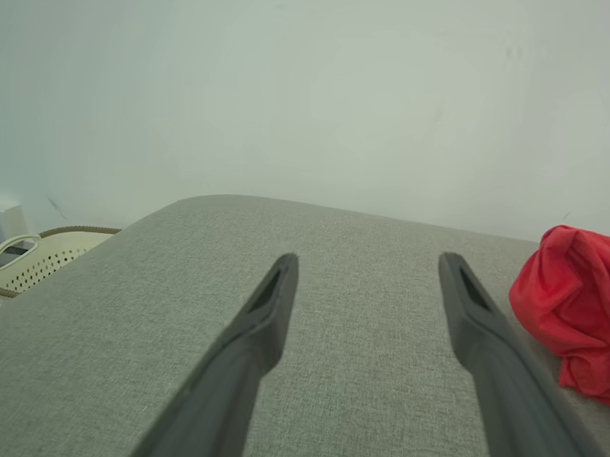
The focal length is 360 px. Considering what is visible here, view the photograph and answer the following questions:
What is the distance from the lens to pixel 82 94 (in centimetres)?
68.8

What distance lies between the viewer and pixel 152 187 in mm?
724

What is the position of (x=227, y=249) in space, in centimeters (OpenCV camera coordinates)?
(-7.6, 2.1, 36.4)

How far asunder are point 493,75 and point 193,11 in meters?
0.480

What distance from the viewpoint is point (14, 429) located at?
209 millimetres

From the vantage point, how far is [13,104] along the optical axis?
73.2cm

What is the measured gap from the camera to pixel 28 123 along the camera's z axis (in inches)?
29.14

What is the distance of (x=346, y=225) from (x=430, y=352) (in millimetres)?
208

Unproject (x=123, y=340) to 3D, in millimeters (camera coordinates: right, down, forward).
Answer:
(-123, 77, 261)

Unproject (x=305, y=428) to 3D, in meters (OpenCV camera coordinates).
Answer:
(0.000, 0.112, 0.199)

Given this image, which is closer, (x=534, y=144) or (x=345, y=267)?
(x=345, y=267)

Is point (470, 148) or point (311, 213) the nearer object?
point (311, 213)

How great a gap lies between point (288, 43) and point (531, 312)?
52.7cm

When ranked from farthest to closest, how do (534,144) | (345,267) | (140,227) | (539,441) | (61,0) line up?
(61,0)
(534,144)
(140,227)
(345,267)
(539,441)

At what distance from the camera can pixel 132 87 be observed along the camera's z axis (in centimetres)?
65.9

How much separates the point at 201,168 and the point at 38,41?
353 millimetres

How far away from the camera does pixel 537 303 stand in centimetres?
20.2

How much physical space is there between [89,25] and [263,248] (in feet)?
1.810

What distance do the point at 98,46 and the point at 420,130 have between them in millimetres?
562

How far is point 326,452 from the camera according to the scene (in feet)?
0.615

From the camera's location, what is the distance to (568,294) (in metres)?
0.196

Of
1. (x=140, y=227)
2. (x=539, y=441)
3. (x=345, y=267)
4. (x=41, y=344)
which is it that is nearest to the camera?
(x=539, y=441)

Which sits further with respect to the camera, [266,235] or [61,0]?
[61,0]
